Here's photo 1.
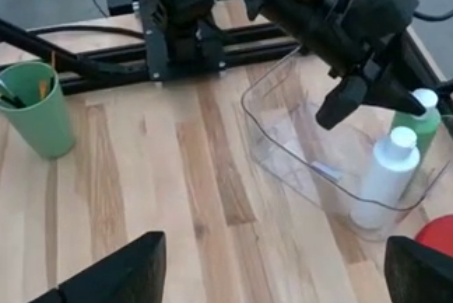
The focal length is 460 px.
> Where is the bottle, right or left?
right
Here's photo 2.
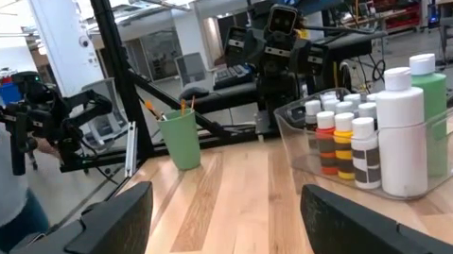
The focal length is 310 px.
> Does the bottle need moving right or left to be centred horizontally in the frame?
left
